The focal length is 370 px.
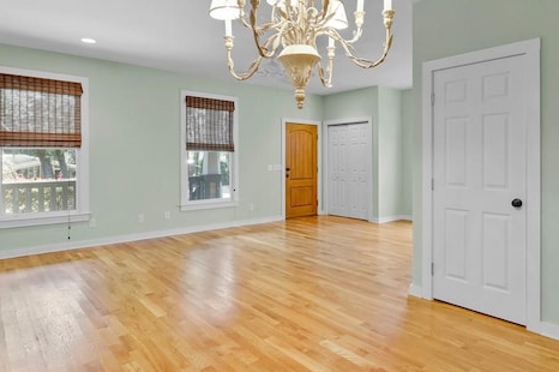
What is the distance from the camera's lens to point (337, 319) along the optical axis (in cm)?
295

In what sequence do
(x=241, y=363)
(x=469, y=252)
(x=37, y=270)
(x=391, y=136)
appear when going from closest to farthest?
(x=241, y=363) → (x=469, y=252) → (x=37, y=270) → (x=391, y=136)

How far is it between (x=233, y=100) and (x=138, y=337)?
490cm

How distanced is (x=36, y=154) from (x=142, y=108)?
153 centimetres

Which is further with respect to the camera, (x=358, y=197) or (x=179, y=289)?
(x=358, y=197)

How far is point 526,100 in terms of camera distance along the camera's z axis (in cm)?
254

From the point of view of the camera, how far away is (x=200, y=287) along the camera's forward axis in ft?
12.5

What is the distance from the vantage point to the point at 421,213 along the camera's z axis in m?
3.31

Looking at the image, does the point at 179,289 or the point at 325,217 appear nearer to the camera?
the point at 179,289

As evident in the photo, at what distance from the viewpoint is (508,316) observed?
2773 millimetres

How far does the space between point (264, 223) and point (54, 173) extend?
139 inches

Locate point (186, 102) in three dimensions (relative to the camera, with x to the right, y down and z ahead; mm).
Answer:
(-1573, -1442, 6378)

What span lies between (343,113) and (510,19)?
5126 millimetres

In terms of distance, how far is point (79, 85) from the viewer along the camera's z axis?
213 inches

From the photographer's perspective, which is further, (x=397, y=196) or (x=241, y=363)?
(x=397, y=196)

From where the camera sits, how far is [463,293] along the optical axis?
3040 millimetres

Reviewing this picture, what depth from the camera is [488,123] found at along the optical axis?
2771 millimetres

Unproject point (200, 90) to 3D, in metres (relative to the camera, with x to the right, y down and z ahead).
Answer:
(-1.37, -1.69, 6.53)

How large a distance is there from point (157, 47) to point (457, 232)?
4.23 m

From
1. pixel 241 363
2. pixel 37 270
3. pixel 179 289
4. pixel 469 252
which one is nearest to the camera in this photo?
pixel 241 363

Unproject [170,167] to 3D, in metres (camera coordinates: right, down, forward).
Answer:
(-1.79, -0.33, 6.31)

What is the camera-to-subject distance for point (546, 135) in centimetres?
247

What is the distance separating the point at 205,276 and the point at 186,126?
10.2ft
